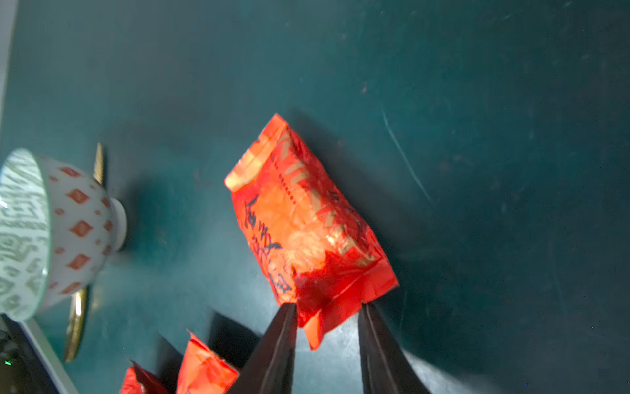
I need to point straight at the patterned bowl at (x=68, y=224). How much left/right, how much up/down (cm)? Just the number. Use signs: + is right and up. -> [-17.5, 0.2]
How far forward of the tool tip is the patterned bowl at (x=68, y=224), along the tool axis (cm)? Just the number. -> 6.4
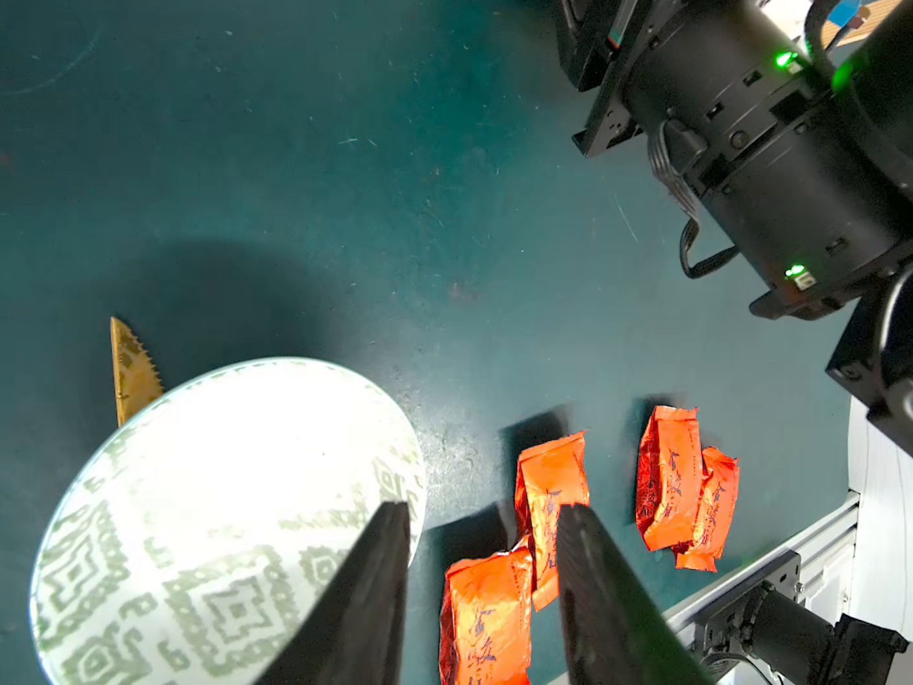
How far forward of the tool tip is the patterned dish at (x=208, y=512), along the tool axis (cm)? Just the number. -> 5.5
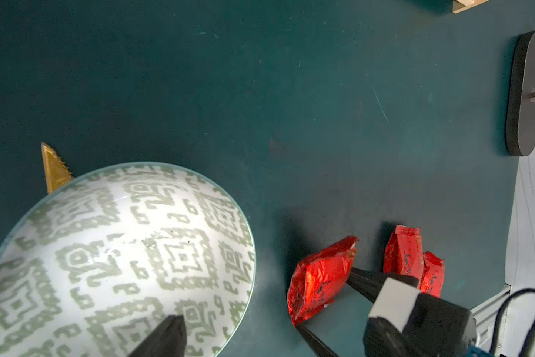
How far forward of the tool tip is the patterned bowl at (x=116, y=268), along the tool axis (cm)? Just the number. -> 5.4
